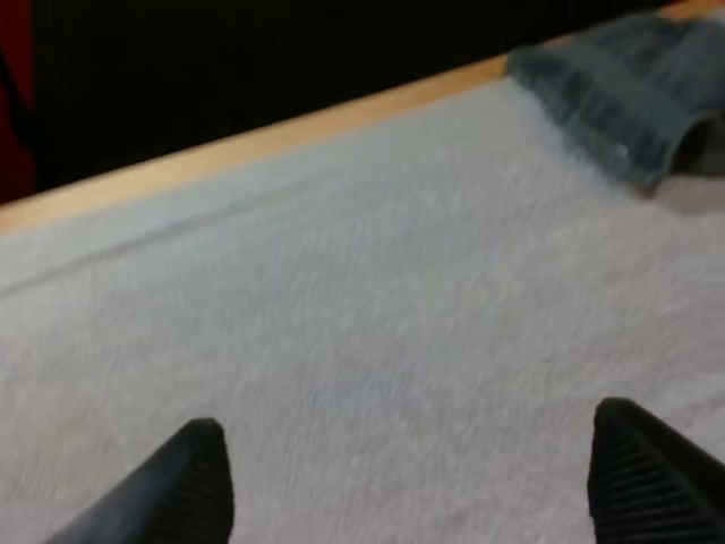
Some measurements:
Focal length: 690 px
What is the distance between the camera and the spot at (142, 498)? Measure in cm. 7.7 cm
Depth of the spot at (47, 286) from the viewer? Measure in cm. 42.1 cm
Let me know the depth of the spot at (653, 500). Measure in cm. 8.3 cm
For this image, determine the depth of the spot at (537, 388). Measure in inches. 13.9 in
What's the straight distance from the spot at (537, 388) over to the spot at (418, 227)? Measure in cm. 13.0 cm
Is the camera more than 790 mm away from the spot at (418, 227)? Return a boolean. false
